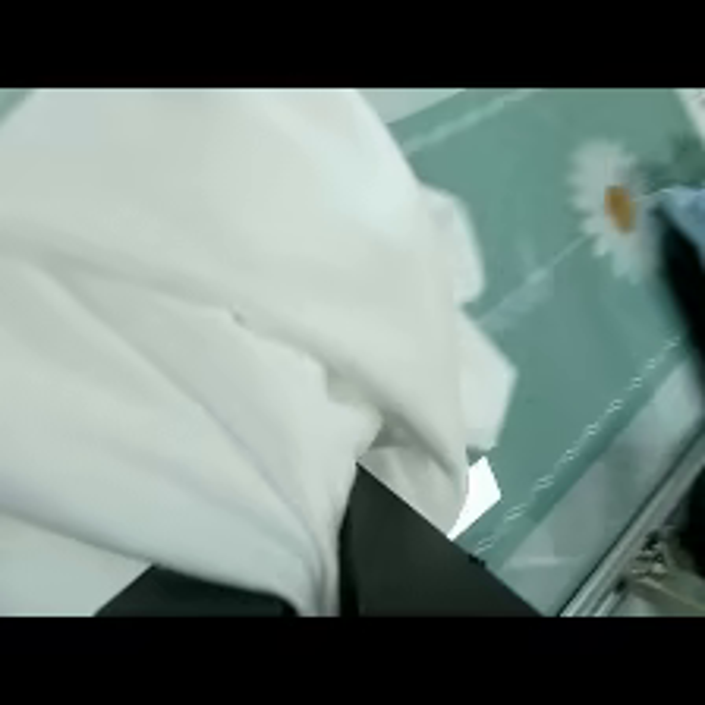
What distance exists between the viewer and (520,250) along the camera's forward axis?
0.54 metres

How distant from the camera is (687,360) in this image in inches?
25.51

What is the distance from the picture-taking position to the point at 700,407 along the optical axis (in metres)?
0.65

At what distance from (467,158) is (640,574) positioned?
12.59 inches

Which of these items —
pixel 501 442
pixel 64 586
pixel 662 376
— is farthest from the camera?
pixel 662 376

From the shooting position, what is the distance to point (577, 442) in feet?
1.75

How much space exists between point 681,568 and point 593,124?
36.4 centimetres

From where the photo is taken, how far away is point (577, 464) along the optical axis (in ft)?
1.73

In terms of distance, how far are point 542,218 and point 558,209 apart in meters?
0.02

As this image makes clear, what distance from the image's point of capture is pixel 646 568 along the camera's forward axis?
1.784ft

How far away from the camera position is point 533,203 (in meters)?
0.56

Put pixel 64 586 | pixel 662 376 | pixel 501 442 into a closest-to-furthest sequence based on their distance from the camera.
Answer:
pixel 64 586 → pixel 501 442 → pixel 662 376

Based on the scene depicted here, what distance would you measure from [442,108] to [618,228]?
199mm

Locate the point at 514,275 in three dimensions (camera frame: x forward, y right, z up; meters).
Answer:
(0.526, 0.129, 0.062)

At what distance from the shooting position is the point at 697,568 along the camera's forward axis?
56.8cm

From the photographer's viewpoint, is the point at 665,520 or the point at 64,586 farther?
the point at 665,520

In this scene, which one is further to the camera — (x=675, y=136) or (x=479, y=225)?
(x=675, y=136)

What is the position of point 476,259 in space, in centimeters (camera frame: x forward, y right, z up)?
(50.8, 9.9, 7.1)

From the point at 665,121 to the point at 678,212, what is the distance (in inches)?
5.16

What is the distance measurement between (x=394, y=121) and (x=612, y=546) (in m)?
0.33

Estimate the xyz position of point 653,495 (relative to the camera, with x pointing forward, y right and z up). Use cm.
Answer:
(57.6, 24.7, -10.0)

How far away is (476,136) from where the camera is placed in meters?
0.54

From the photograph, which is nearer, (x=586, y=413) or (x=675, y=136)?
(x=586, y=413)
